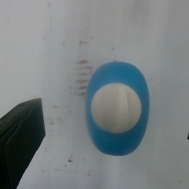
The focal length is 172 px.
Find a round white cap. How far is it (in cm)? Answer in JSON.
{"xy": [115, 107], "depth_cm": 10.4}
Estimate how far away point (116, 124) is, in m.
0.11
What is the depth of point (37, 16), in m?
0.31
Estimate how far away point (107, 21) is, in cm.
29.5
